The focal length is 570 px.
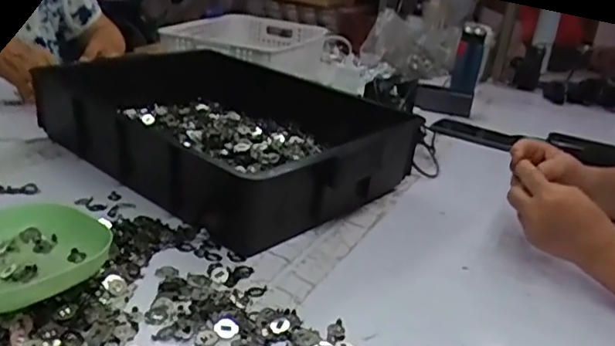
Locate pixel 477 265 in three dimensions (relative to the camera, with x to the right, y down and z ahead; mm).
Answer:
(196, 107, 655)

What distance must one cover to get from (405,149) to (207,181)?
310mm

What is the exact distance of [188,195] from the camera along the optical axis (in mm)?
645

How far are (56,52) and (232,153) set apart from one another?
2.832 ft

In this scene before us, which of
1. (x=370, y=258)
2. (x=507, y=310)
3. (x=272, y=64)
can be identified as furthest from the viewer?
(x=272, y=64)

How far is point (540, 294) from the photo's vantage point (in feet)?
2.00

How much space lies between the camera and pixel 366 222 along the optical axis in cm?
72.9

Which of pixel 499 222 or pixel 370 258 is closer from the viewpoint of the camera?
pixel 370 258

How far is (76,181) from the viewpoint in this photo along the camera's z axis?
760 millimetres

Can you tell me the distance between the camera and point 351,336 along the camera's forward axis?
508 mm

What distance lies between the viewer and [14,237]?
1.767 ft

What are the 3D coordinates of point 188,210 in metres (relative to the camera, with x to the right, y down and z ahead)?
(-0.138, 0.043, 0.656)

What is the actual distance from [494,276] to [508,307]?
0.06 meters

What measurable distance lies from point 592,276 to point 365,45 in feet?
3.42

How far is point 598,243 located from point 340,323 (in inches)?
11.37

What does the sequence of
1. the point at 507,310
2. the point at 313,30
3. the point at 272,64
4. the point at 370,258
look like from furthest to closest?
the point at 313,30, the point at 272,64, the point at 370,258, the point at 507,310

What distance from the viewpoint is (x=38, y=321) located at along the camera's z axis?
46.7cm

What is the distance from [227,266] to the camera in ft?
1.93

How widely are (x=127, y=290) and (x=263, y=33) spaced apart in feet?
3.23

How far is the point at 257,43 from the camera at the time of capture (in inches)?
54.11

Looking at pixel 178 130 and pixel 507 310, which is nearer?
pixel 507 310

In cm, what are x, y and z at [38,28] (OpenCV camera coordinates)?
(-62.1, -33.2, 130.5)
